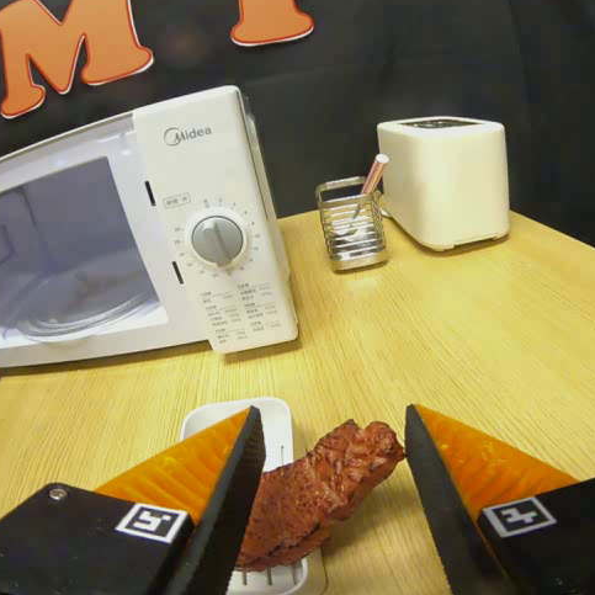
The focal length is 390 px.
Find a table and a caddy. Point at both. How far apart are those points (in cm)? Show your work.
Table: at (521, 330), depth ~ 29.8 cm
Caddy: at (351, 223), depth ~ 48.7 cm
Gap across the image ~ 17.6 cm
Depth gap = 48.7 - 29.8 = 18.9 cm
Straight-line distance = sqrt(gap across the image**2 + depth gap**2) = sqrt(17.6**2 + 18.9**2) = 25.8 cm
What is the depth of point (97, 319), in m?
0.36
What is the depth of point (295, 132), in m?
0.69
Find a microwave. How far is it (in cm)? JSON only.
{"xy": [207, 219], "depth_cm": 27.7}
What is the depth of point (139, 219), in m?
0.30
